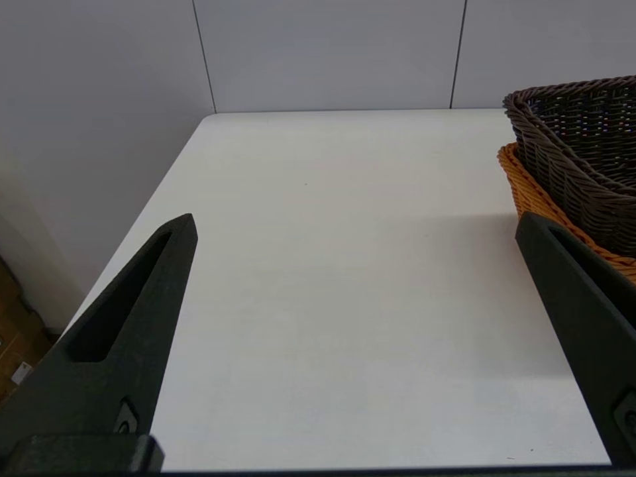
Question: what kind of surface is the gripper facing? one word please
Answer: table

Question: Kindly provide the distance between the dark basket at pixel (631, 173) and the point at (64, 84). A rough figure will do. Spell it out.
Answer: Eighty-one centimetres

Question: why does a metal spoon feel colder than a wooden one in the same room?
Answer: metal conducts heat away from your hand faster than wood does.

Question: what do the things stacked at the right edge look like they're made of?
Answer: they look like woven wicker or a plastic imitation of it.

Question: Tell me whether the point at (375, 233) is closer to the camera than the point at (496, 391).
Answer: Nope

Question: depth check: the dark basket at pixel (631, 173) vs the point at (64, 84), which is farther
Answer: The point at (64, 84)

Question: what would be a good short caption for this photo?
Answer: gripper over a nearly empty table

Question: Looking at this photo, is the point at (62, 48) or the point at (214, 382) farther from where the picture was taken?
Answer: The point at (62, 48)

